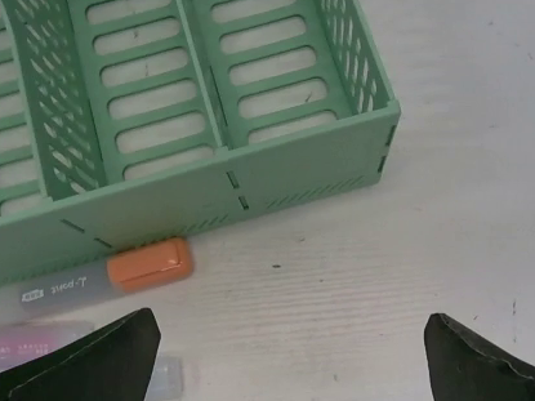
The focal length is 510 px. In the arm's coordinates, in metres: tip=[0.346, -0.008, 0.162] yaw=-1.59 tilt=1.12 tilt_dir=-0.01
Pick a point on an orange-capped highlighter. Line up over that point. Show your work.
Orange-capped highlighter: at (90, 283)
Spot straight below the gripper: (305, 355)
Error right in the image ≈ -0.123 m
Error up in the image ≈ 0.039 m
Image right, in the arm's axes = (cos(yaw), sin(yaw)) = (cos(-1.59), sin(-1.59)) = (-0.019, -1.000)
Image up, in the arm's axes = (-sin(yaw), cos(yaw)) = (1.000, -0.019)
Move = error right × image right + error up × image up = -0.123 × (-0.019, -1.000) + 0.039 × (1.000, -0.019) = (0.041, 0.122) m
Target = tip + move = (0.346, -0.008) + (0.041, 0.122) = (0.387, 0.114) m
Distance to move = √(0.041² + 0.122²) = 0.129 m
Lined up to begin with (within 0.02 m)? 0.129 ≥ 0.02, so no
